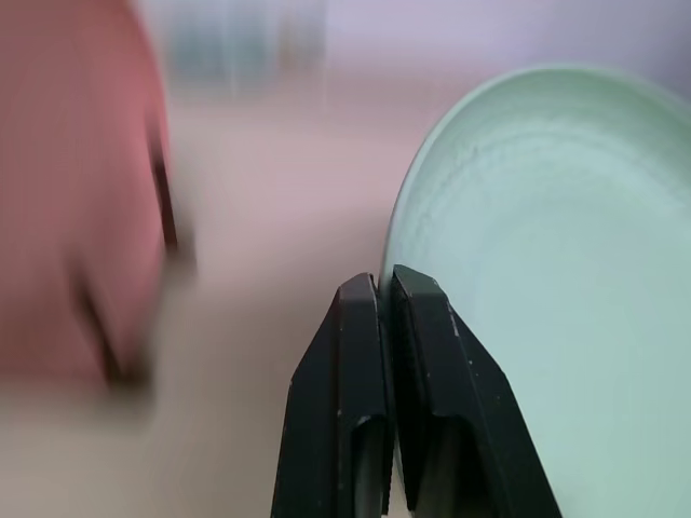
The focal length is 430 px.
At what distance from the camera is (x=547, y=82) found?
142 millimetres

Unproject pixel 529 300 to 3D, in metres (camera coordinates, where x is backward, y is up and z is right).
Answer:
(-0.134, -0.013, 0.060)

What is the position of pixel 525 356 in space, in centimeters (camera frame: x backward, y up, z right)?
(-12.5, -2.9, 5.4)

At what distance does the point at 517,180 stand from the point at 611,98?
1.95 inches

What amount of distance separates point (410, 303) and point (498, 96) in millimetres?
92

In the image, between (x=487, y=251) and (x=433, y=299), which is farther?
(x=487, y=251)

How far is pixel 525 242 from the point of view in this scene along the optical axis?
14.2 centimetres

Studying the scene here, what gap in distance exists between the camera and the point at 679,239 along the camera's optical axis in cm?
16.5

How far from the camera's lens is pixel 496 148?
14.2 cm

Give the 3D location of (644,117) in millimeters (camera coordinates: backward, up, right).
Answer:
(-159, 54, 115)

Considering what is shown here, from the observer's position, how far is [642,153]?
0.16 metres

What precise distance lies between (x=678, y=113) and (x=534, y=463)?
166mm

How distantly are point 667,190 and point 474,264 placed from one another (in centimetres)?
9.9

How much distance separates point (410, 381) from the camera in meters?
0.07

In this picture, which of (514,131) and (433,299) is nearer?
(433,299)

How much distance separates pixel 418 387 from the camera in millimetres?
64

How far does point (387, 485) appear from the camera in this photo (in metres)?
0.07

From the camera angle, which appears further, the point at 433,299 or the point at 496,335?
the point at 496,335

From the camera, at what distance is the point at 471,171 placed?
5.44 inches

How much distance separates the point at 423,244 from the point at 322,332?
0.06m
